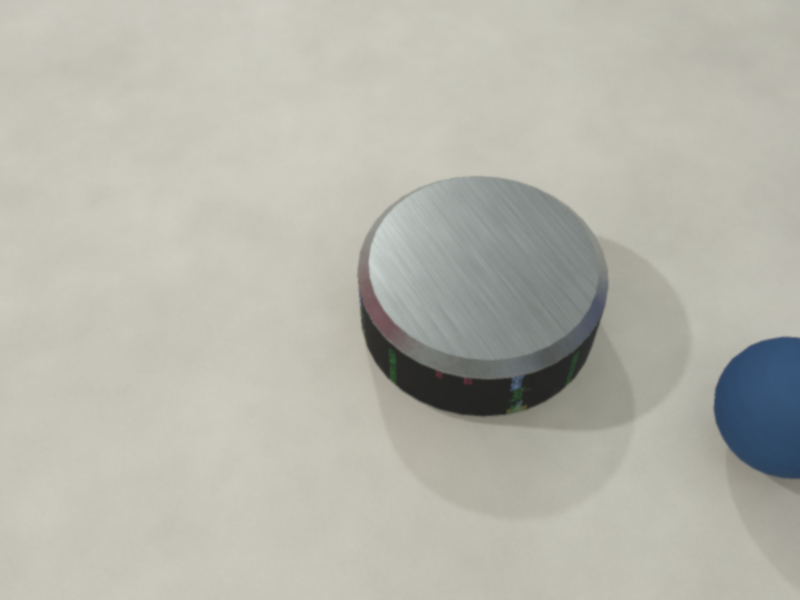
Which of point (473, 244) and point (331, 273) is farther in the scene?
point (331, 273)

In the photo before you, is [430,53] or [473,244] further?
[430,53]

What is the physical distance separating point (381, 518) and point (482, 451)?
0.134 ft

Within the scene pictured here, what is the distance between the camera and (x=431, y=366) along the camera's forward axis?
284 mm

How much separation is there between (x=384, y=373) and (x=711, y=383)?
115 mm

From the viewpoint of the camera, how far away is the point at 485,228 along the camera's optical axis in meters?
0.311

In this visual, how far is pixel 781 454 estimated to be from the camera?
0.268m

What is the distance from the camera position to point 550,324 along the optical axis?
0.288 m

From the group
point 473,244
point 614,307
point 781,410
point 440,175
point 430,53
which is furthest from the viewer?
point 430,53

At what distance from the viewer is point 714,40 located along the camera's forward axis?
419mm

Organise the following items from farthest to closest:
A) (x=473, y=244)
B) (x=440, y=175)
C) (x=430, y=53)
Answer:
1. (x=430, y=53)
2. (x=440, y=175)
3. (x=473, y=244)

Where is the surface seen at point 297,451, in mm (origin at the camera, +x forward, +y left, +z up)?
(302, 34, -51)

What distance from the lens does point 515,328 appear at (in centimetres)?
28.7

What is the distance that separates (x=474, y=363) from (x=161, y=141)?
0.184m

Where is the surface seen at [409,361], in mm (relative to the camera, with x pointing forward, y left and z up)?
(290, -3, -20)

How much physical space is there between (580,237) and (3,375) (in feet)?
0.684

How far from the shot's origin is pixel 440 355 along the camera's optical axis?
0.928 ft

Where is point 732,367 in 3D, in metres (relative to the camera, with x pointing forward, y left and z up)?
(0.283, -0.105, -0.021)

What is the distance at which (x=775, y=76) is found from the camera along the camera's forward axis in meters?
0.405

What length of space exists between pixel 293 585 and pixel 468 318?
0.099m

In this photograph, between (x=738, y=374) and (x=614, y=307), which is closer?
(x=738, y=374)

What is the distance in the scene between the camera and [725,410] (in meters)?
0.280

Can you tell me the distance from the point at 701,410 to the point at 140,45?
0.295 meters
